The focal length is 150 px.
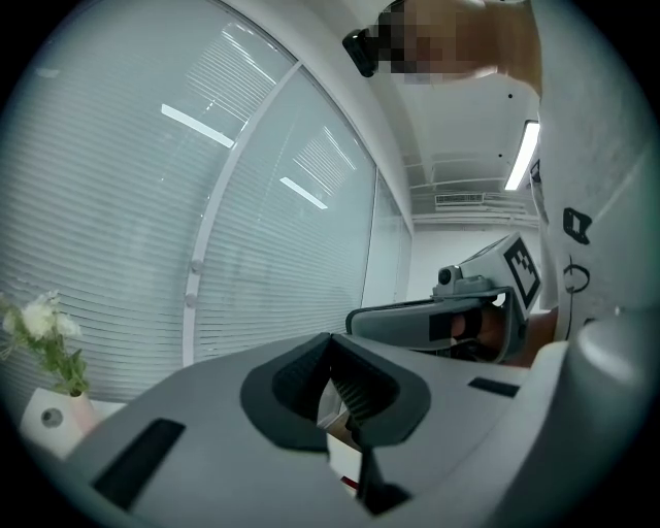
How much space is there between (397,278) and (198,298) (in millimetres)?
2212

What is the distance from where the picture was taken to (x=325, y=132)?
30.38 inches

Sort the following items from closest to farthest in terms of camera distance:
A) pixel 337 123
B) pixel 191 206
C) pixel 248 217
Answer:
pixel 191 206
pixel 248 217
pixel 337 123

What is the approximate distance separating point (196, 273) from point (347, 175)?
3.262ft

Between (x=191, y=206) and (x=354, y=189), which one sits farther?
(x=354, y=189)

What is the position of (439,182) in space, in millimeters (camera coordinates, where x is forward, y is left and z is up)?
(2585, -2207, 1648)

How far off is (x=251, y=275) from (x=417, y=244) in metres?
3.565

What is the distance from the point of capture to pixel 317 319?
2.628ft

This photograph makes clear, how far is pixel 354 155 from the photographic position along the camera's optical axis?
1.037m

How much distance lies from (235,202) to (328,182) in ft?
1.778

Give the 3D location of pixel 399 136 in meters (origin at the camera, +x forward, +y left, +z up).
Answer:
(1.992, -1.104, 2.047)

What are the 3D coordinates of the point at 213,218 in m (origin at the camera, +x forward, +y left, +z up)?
(0.378, 0.339, 0.129)

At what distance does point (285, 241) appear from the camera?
61.9cm

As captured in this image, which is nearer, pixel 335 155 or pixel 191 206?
pixel 191 206

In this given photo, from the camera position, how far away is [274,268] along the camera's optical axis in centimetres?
58.7

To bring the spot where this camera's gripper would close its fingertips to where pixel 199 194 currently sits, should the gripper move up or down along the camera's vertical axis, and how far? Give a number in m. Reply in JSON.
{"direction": "up", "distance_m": 0.250}

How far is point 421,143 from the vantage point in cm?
199.0

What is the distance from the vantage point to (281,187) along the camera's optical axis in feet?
1.909

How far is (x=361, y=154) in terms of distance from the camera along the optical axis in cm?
112.2

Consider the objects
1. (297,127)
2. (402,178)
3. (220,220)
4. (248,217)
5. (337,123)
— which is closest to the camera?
(220,220)

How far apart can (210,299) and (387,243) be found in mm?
1637

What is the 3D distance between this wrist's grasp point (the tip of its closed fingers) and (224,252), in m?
0.476

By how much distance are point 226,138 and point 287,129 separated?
0.315 metres

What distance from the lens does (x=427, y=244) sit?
3.160 metres

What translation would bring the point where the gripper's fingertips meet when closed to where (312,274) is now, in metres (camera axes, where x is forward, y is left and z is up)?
(0.648, 0.099, -0.006)

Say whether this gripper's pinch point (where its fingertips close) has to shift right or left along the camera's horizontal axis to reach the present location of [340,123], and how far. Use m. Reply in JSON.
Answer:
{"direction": "right", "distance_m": 0.059}

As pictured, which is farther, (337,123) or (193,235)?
(337,123)
